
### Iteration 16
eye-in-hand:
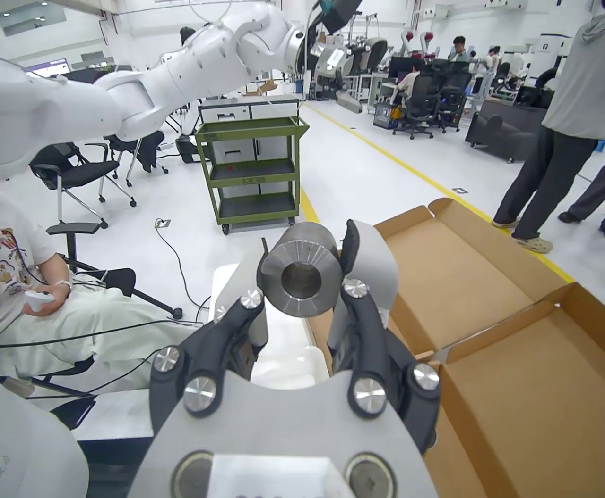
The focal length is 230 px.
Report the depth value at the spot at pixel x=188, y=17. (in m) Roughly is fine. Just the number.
4.6
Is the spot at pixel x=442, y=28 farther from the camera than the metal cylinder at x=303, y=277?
yes
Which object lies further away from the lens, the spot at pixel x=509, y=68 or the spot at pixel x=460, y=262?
spot at pixel x=509, y=68

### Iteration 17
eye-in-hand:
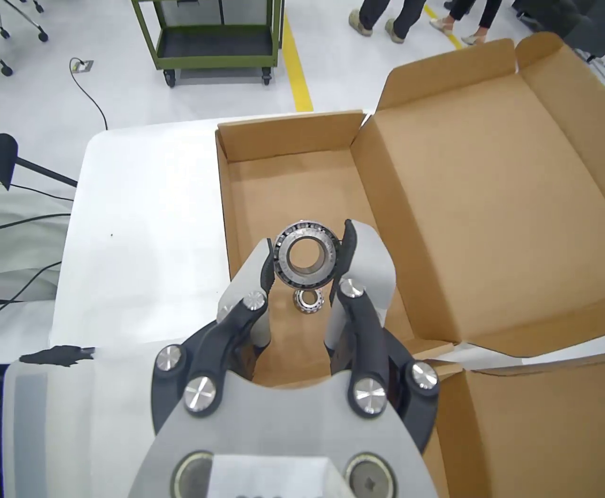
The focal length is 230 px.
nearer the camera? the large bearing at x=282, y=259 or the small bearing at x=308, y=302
large bearing
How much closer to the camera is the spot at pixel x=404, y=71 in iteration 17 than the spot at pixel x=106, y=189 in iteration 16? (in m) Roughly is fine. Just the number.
2.3
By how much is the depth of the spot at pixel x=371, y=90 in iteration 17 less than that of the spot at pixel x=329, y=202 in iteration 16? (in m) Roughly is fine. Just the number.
0.8

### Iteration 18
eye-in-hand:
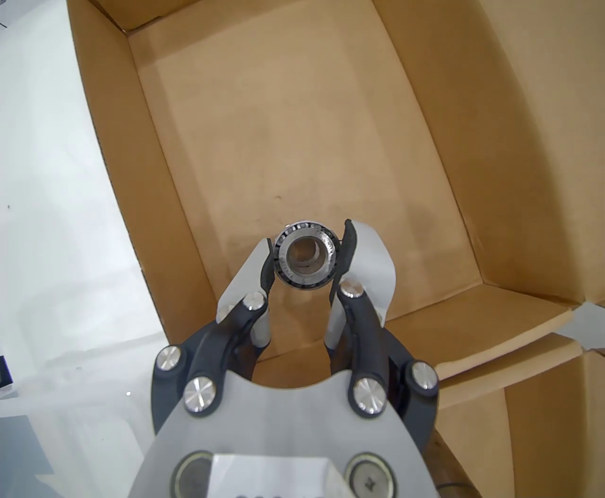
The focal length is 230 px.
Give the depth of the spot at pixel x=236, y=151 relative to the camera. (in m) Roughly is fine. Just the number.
0.2
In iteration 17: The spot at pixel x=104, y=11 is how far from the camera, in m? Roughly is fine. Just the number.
1.5
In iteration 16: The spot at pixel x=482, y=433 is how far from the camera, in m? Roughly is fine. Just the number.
0.3
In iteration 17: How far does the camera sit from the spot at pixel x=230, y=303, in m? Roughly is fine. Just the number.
0.1
